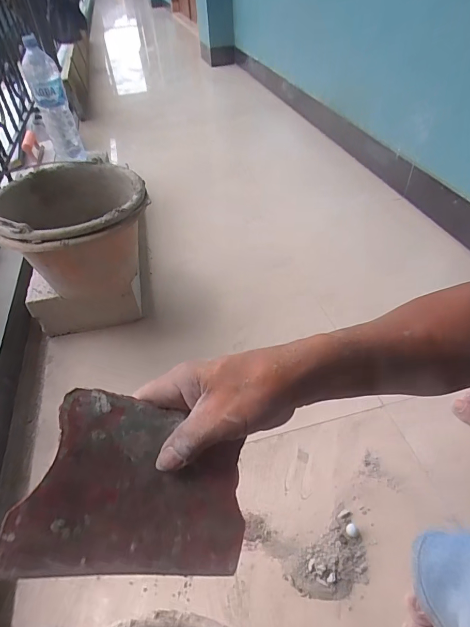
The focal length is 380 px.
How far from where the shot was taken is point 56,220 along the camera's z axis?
0.711 meters

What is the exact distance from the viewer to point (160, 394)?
0.274 m

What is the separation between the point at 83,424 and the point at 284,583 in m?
0.355

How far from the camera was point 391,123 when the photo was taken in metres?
1.000

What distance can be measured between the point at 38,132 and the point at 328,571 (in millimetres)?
1676

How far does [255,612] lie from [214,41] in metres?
2.615

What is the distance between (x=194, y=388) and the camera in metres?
0.272

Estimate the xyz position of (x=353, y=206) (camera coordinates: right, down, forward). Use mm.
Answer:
(336, -305, 1077)

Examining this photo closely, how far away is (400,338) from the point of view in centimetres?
29.9

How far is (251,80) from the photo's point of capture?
2.027m

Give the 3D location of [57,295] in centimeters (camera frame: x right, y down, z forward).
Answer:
(-33.3, -3.4, 70.7)

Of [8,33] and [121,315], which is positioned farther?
[8,33]

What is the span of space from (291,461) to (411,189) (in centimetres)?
81.4

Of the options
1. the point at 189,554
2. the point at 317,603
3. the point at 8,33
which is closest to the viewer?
the point at 189,554

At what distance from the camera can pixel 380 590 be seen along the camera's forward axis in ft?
1.464

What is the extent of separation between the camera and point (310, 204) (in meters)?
1.066

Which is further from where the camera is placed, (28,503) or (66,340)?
(66,340)

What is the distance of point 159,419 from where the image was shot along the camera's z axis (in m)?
0.281

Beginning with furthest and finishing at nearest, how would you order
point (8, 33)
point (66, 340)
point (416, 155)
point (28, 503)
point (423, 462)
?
point (8, 33) → point (416, 155) → point (66, 340) → point (423, 462) → point (28, 503)

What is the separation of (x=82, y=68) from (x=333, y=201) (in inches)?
68.70

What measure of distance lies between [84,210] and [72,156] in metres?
0.505

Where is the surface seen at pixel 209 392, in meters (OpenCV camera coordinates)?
(-0.018, 0.055, 0.264)
